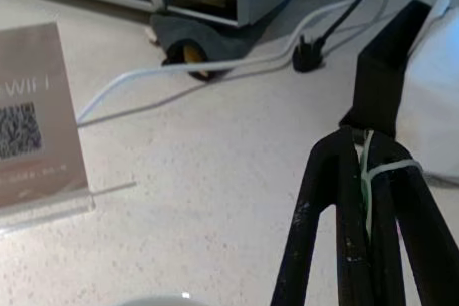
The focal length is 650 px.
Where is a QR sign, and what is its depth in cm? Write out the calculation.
Pixel: (9, 134)
Edge pixels: (3, 108), (13, 157)
Size in the image = sqrt((13 - 3)^2 + (157 - 108)^2) = 50 px
True size: about 4.0 cm
Depth = focal length * true size / size in the image = 650 * 4.0 / 50 = 52.0 cm
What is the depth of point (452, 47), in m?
0.604
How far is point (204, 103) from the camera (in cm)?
68.1
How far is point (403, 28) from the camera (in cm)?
65.0
